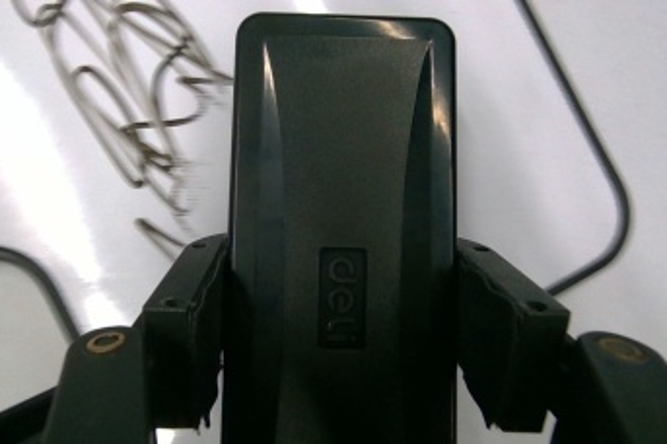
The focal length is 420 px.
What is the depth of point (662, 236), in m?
0.13
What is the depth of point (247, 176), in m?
0.08
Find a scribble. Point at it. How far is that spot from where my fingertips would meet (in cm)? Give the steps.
Where the fingertips would meet: at (324, 258), depth ≈ 11.2 cm
Scribble: at (117, 32), depth ≈ 11.7 cm
Ahead = object depth − fingertip depth = 11.7 − 11.2 = 0.5 cm
Right of the fingertips ≈ -5.7 cm
Down from the fingertips ≈ -6.3 cm
Total distance = √(ahead² + right² + down²) = √(0.5² + (-5.7)² + (-6.3)²) = 8.5 cm
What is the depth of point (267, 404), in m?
0.08
